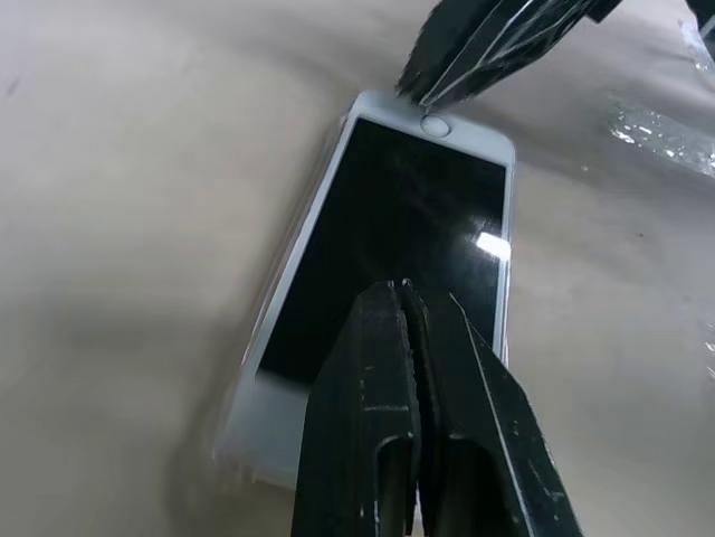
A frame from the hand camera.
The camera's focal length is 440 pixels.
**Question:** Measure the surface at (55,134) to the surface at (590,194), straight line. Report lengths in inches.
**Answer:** 7.2 in

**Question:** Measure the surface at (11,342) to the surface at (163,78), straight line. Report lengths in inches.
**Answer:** 4.0 in

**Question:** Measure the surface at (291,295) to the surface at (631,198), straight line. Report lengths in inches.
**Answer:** 5.7 in

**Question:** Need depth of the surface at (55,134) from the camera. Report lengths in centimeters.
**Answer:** 12.7 cm

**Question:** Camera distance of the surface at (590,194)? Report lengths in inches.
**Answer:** 6.7 in

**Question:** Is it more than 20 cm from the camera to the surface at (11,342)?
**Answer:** No

